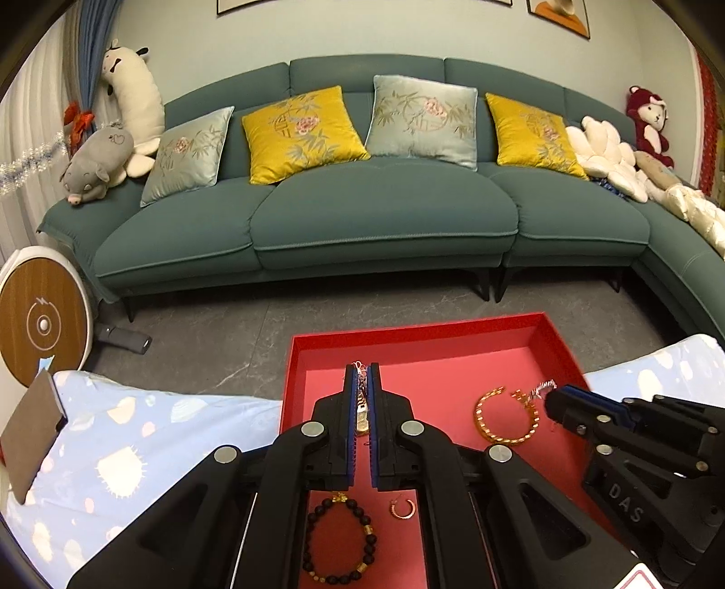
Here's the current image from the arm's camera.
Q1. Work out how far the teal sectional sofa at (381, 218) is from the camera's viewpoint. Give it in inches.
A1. Around 25.3 inches.

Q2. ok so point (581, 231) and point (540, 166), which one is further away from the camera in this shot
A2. Point (540, 166).

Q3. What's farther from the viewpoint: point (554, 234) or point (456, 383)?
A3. Point (554, 234).

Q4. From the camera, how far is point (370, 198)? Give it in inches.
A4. Around 26.3 inches.

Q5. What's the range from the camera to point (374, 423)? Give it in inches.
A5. Around 3.5 inches.

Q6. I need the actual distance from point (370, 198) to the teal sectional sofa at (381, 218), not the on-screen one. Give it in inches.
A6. Around 2.8 inches.

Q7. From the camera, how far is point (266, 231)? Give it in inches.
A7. Around 25.7 inches.

